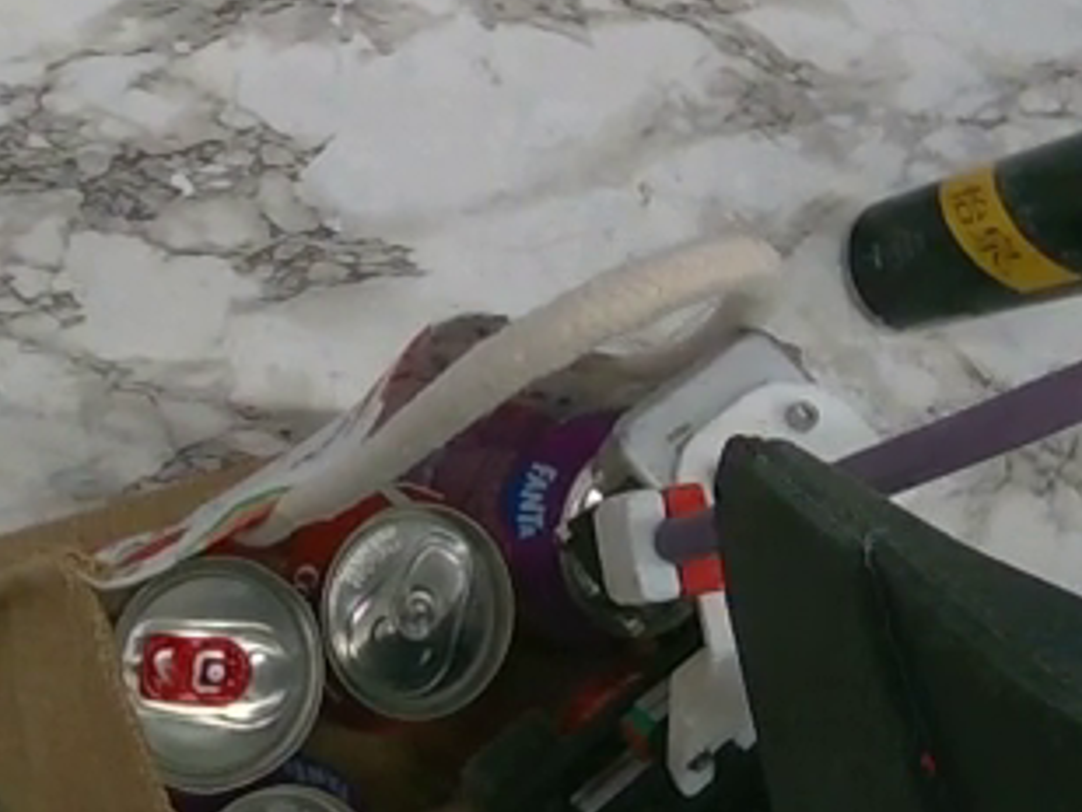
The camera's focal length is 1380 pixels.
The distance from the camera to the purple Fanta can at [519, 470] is 36.5 cm.
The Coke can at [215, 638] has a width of 4.5 cm.
